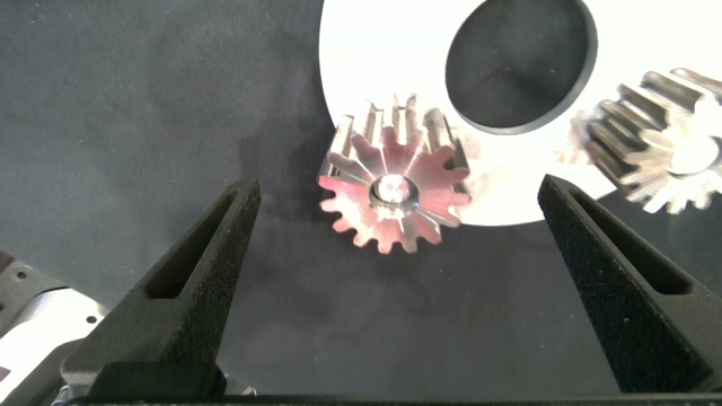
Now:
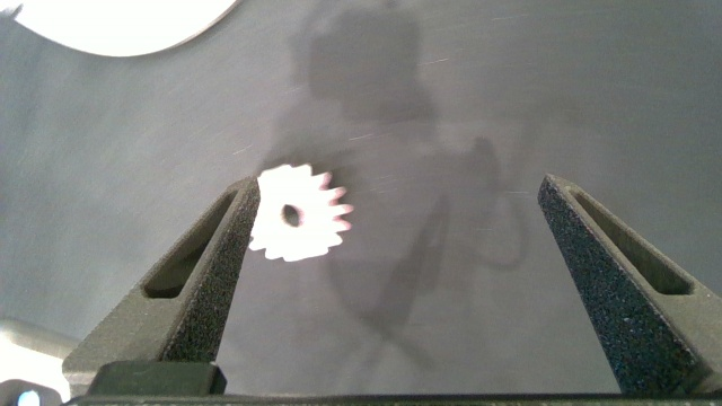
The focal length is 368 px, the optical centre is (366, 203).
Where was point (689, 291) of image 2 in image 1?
on the gripper
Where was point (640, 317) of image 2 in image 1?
on the gripper
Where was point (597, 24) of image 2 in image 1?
out of view
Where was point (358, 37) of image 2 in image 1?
hidden
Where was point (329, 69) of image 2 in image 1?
hidden
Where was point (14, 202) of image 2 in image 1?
hidden
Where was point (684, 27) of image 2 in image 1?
out of view
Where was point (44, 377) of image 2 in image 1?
hidden
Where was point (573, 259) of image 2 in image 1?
on the gripper
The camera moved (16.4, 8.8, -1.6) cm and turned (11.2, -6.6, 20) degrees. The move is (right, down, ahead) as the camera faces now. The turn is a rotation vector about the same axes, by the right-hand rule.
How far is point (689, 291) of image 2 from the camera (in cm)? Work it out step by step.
In image 1: it moves with the camera, so can't triangulate
Depth by eye ≈ 7.9 cm
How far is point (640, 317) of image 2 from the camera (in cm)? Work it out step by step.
In image 1: it moves with the camera, so can't triangulate
Depth by eye ≈ 7.8 cm
